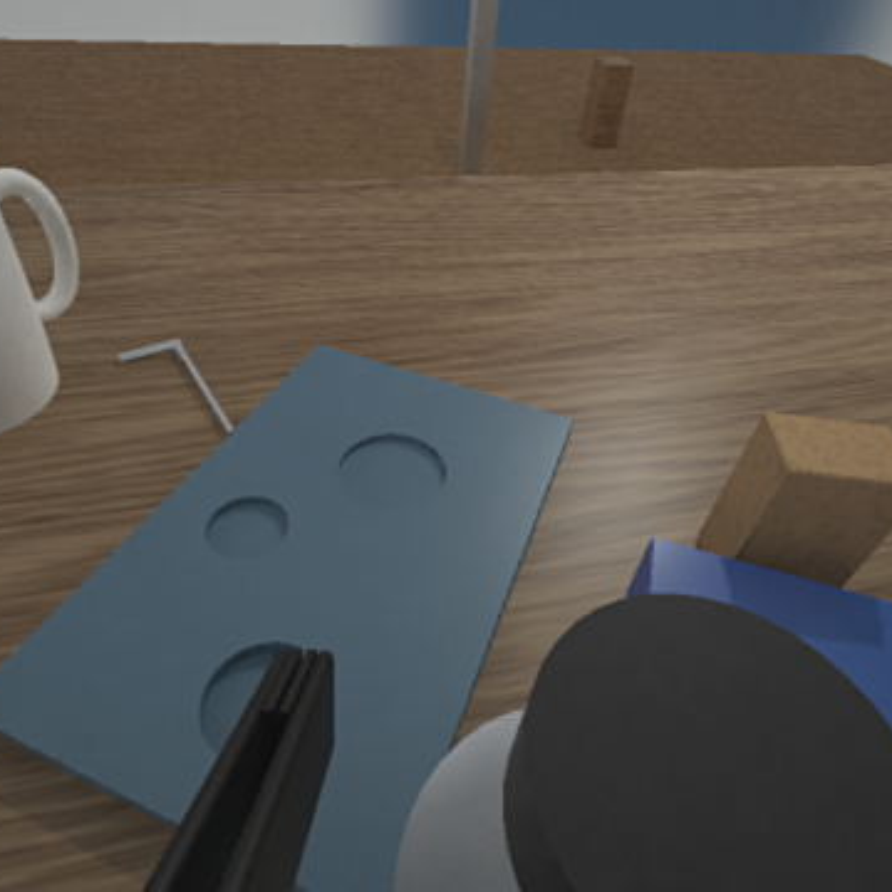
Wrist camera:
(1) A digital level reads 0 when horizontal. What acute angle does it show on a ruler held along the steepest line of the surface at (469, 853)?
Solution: about 68 deg
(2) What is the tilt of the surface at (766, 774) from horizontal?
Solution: about 0 deg
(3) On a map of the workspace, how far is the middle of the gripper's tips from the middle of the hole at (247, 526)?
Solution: about 94 mm
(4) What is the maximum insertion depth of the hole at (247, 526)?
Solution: about 4 mm
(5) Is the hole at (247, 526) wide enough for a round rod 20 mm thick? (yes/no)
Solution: yes
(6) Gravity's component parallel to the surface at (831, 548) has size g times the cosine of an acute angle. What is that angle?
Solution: about 0 deg
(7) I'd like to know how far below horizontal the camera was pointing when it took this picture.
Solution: about 43 deg
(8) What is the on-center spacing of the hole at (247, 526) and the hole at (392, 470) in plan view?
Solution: about 59 mm
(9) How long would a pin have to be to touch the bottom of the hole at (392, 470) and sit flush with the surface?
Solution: about 3 mm
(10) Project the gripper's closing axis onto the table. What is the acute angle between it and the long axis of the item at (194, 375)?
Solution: about 55 deg
